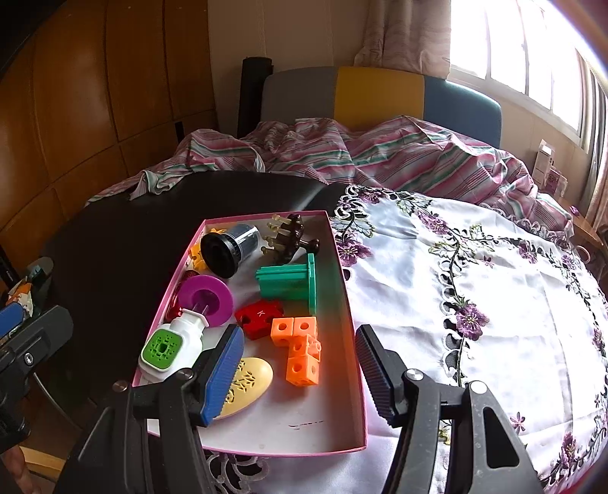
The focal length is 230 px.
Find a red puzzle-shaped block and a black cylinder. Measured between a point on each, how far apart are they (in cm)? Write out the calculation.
Red puzzle-shaped block: pixel (258, 315), depth ≈ 21.6 cm
Black cylinder: pixel (228, 249), depth ≈ 24.6 cm
Gap across the image ≈ 7.6 cm
Depth gap = 24.6 - 21.6 = 3.0 cm
Distance = √(gap across the image² + depth gap²) = √(7.6² + 3.0²) = 8.2 cm
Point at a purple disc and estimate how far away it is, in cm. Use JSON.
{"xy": [207, 296], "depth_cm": 21.6}
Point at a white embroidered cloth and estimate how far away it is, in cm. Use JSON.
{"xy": [474, 289], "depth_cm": 25.6}
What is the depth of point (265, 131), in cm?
91.7
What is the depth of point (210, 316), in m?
0.22
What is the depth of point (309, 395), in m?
0.17
